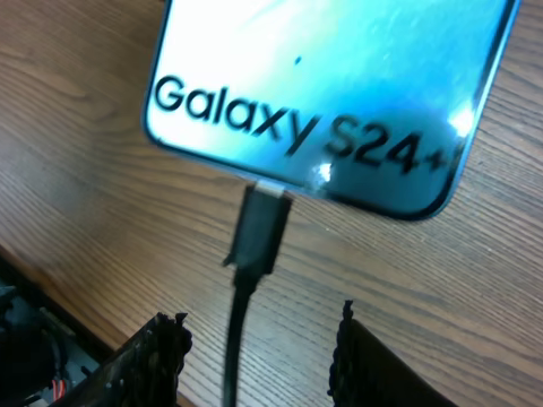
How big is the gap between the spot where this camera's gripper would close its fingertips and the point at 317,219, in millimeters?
198

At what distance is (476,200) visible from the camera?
0.841ft

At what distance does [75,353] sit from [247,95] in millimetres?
345

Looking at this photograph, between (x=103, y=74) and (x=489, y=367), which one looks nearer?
(x=489, y=367)

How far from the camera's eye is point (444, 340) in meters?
0.26

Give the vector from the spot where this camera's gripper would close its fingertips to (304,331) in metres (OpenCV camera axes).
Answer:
(0.029, 0.068, 0.198)

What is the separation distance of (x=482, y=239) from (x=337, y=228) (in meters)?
0.10

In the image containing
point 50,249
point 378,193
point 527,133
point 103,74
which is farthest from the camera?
point 50,249

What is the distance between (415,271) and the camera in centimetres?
26.9

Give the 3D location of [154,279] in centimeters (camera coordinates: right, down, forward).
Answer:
(-10.7, 7.0, 33.2)

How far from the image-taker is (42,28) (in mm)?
369

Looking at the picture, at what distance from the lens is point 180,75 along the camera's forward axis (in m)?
0.09

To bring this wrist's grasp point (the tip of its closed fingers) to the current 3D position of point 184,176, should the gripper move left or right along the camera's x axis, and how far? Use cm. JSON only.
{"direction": "left", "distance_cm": 7.4}

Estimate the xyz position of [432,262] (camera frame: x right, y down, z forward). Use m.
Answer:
(0.115, 0.043, 0.265)

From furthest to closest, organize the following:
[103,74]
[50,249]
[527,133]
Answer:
[50,249]
[103,74]
[527,133]

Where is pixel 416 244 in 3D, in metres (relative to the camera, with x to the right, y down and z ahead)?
(0.105, 0.030, 0.268)

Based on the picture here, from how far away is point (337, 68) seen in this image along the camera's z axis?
75mm

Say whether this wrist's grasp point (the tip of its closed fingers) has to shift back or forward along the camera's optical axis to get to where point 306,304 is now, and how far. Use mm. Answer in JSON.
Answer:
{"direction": "forward", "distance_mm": 197}

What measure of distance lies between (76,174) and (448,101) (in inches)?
14.43

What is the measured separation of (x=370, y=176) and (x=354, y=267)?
217 millimetres

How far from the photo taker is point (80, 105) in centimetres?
35.5

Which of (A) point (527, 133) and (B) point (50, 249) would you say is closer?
(A) point (527, 133)

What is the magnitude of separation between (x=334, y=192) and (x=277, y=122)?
19 millimetres

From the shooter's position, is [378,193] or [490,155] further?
[490,155]

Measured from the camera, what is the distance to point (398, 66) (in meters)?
0.07

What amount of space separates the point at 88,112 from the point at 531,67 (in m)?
0.37

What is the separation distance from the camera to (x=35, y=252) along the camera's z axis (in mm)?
375
